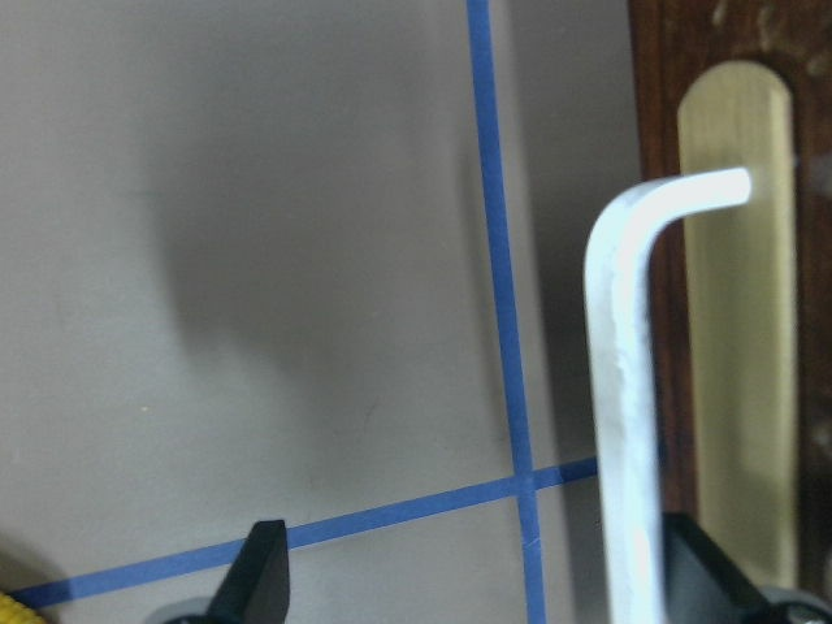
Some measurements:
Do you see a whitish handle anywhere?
Yes.
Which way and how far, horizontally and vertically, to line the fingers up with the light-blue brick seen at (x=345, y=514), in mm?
I don't see the light-blue brick anywhere in the frame.
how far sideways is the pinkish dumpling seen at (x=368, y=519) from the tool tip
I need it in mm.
This image doesn't seem to have a pinkish dumpling in it.
